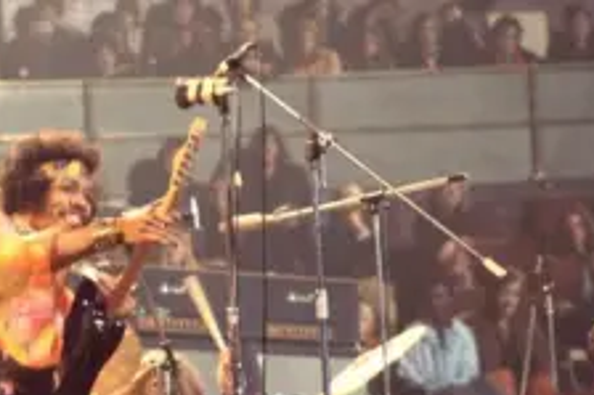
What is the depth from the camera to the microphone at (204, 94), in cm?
947.7
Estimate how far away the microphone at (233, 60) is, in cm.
934.4
